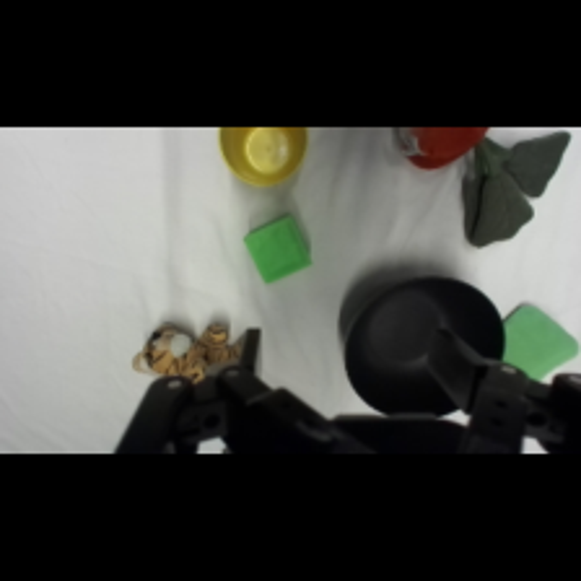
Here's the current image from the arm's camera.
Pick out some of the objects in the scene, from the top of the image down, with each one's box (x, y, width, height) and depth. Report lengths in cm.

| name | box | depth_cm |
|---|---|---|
| yellow bowl | [220, 127, 89, 60] | 34.9 |
| dark green leaf | [506, 132, 65, 65] | 32.3 |
| dark green leaf | [469, 174, 65, 72] | 32.5 |
| dark green leaf | [462, 176, 23, 63] | 34.0 |
| green block | [244, 215, 67, 68] | 32.9 |
| green sponge | [503, 306, 75, 75] | 37.4 |
| brown plush toy | [132, 324, 109, 60] | 36.2 |

